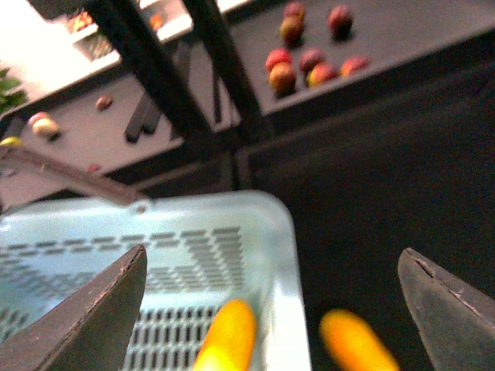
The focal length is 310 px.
> How far must I push the gripper forward so the fingertips line up with the basket handle at (16, 154)? Use centimeters.
12 cm
> Give the lateral move that would center the gripper on the basket handle at (16, 154). Use centimeters.
17 cm left
